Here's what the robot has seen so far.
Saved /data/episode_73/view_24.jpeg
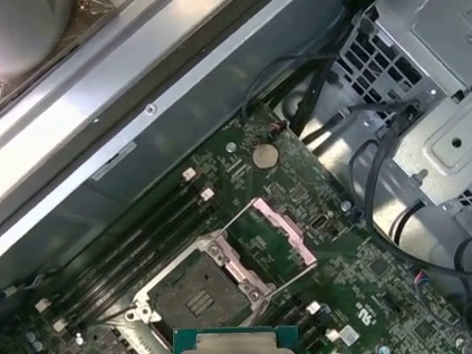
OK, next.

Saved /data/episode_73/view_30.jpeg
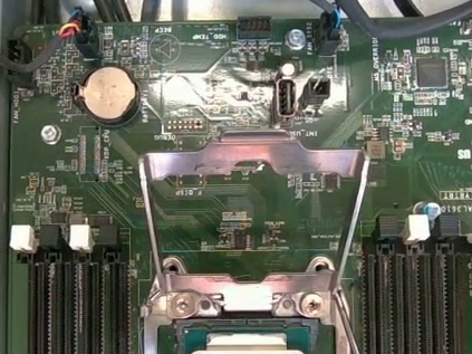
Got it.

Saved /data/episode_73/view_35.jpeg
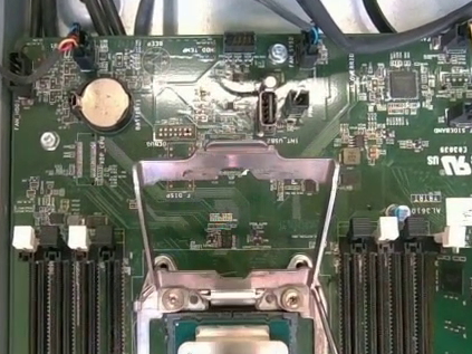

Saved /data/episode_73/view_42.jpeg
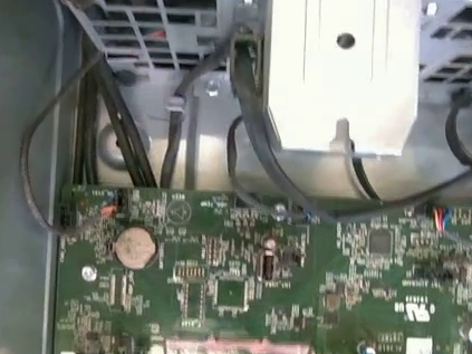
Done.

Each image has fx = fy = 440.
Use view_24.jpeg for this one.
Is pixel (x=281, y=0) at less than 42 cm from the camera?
yes
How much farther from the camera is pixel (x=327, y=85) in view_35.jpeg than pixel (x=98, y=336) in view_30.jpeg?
3.3 cm
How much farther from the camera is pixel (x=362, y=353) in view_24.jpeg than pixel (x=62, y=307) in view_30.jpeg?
17.5 cm
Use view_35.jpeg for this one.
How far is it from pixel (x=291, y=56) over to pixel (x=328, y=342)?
~11.7 cm
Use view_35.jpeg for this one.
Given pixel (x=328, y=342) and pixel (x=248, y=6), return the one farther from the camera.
pixel (x=248, y=6)
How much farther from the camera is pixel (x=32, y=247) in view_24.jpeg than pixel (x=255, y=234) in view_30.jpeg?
9.2 cm
